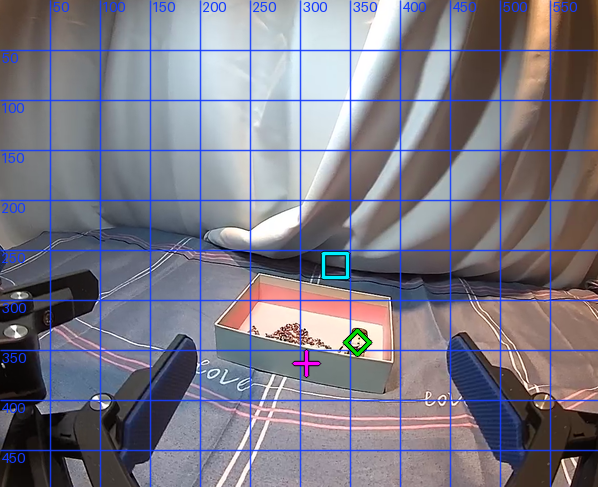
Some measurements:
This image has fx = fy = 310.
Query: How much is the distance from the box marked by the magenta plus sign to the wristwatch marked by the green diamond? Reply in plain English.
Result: A string stretched from the box marked by the magenta plus sign to the wristwatch marked by the green diamond would measure 6.0 cm.
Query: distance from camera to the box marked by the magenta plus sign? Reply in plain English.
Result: From the look of it, the box marked by the magenta plus sign is 32.1 cm from the camera.
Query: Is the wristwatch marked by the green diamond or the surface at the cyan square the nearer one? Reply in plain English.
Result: In the comparison between the wristwatch marked by the green diamond and the surface at the cyan square, the closer to the camera is the wristwatch marked by the green diamond.
